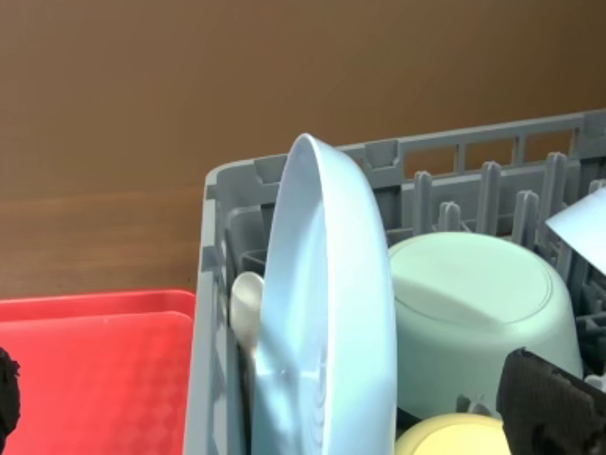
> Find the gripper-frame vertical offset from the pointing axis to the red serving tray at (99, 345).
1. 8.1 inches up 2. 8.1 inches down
2
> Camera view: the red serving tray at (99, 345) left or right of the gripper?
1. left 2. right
1
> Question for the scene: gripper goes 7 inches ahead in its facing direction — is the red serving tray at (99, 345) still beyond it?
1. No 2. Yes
2
